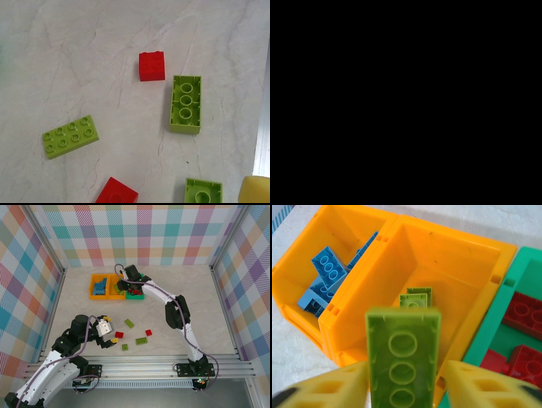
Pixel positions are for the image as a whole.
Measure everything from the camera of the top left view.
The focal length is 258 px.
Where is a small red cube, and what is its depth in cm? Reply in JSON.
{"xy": [152, 66], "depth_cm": 31.9}
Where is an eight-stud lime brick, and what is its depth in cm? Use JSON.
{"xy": [69, 136], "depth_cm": 30.2}
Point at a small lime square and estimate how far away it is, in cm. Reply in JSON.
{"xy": [203, 199], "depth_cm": 22.9}
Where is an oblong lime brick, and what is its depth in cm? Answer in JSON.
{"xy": [186, 104], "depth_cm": 27.8}
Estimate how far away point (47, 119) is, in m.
0.331
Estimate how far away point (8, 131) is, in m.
0.335
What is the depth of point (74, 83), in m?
0.354
